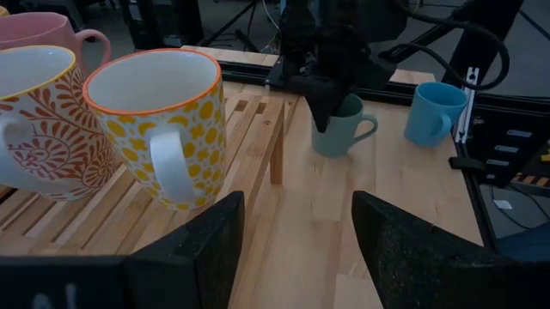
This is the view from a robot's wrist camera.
Input: Compared with the jaws, is the green mug at [341, 131] on the left or the right? Reply in plain English.
Output: Hmm, right.
Input: Along the approach direction, how far must the gripper still advance to reach the green mug at [341, 131]? Measure in inches. Reply in plain English.
Output: Roughly 14.2 in.
